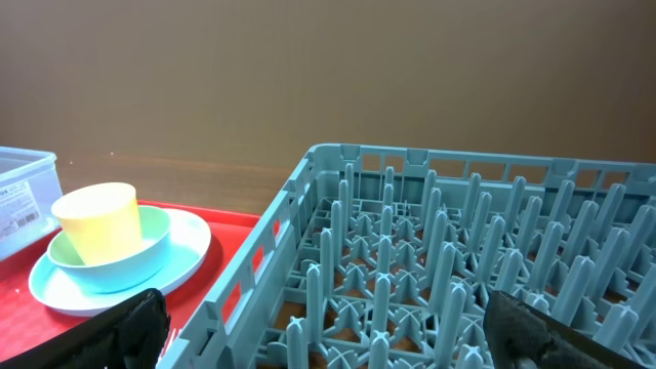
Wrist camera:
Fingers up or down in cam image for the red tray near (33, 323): Down.
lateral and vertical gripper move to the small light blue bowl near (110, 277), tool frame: Left 21 centimetres / down 14 centimetres.
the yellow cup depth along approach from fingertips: 21 centimetres.
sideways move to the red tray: Left 28 centimetres.
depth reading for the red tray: 31 centimetres.
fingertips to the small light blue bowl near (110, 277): 31 centimetres.
